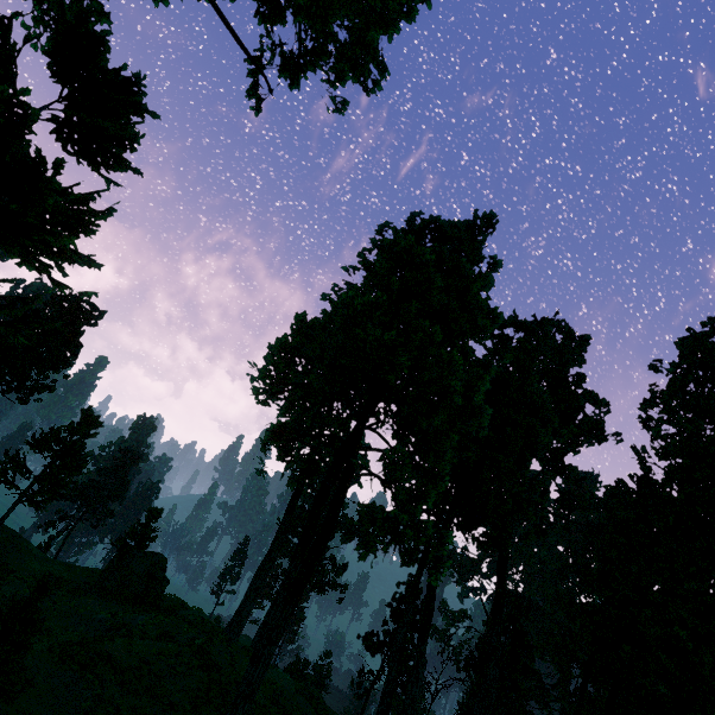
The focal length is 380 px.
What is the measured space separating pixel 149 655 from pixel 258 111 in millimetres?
33656

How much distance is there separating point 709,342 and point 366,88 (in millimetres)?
38865

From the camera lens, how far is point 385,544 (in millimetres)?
10475

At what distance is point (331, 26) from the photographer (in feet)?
72.9

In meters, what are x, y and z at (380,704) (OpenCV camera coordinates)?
(1.66, 23.76, 25.61)

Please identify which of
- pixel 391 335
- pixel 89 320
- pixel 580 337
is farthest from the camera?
pixel 89 320

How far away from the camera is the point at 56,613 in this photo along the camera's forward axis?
2401cm

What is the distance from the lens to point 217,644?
861 inches

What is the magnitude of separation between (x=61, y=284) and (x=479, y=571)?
79.4 meters

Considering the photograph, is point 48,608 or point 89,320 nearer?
point 48,608

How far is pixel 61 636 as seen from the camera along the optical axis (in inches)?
878

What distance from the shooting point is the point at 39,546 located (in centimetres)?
4235

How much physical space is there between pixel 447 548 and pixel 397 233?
1257 centimetres

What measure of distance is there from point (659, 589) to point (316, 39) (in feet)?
139

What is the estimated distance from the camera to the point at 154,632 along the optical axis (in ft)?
72.5

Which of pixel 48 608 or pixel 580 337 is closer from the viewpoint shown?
pixel 48 608

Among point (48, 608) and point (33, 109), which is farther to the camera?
point (48, 608)

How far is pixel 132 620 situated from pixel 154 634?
10.5 ft

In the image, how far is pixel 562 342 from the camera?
4227 cm

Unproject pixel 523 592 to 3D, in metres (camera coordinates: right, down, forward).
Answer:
(33.10, 46.64, 74.01)

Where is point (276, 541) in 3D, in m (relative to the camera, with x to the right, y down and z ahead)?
(-5.37, 12.33, 25.44)

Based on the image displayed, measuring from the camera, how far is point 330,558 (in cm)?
6320

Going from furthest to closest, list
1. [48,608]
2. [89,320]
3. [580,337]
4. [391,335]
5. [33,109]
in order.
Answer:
[89,320] > [580,337] > [48,608] > [391,335] > [33,109]
